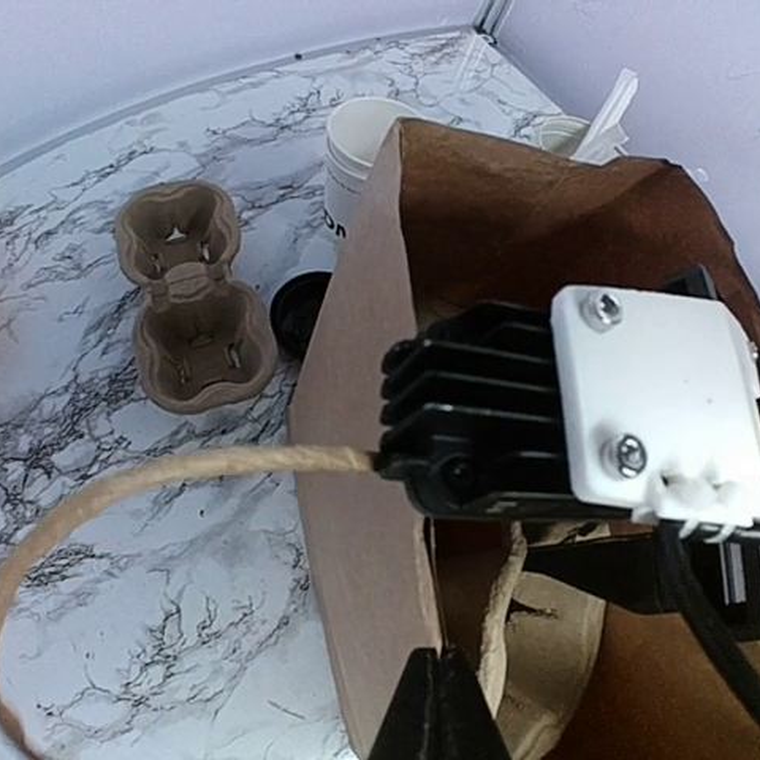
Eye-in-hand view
For alignment with the brown pulp cup carrier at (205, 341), what lateral step should the arm take?
A) right 18.7 centimetres
B) left 18.7 centimetres
B)
How far must you still advance to be level with the brown pulp cup carrier?
A) 19.9 centimetres
B) 32.3 centimetres
C) 84.7 centimetres
D) 52.3 centimetres
B)
